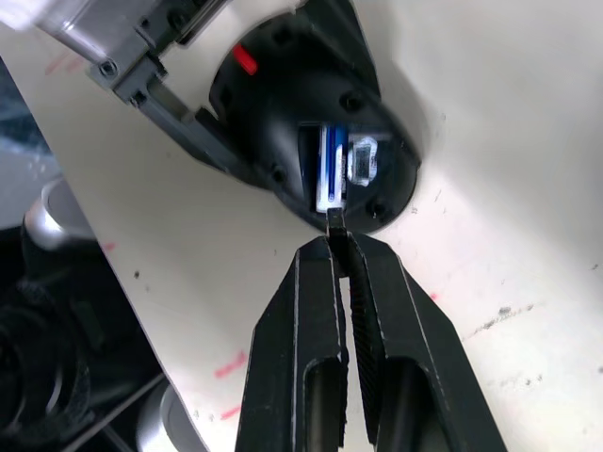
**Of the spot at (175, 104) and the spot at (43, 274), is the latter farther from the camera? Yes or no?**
yes

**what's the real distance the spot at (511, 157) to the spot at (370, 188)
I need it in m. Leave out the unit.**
0.061

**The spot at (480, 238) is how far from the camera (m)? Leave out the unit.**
0.158

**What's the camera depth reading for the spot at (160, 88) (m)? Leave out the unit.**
0.137

